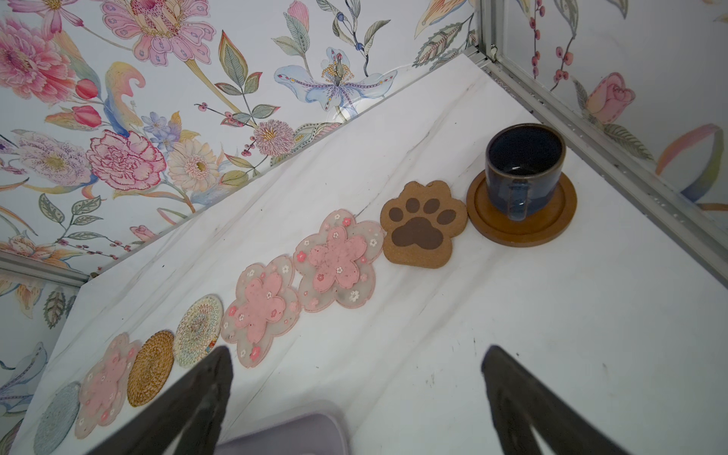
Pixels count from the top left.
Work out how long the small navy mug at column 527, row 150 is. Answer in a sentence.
Measured along its longest side, the small navy mug at column 527, row 150 is about 89 millimeters.
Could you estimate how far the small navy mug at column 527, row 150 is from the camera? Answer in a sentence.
The small navy mug at column 527, row 150 appears at a camera distance of 267 millimeters.
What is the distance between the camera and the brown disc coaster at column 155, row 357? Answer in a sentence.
The depth of the brown disc coaster at column 155, row 357 is 445 millimeters.
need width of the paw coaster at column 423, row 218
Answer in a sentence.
The breadth of the paw coaster at column 423, row 218 is about 111 millimeters.
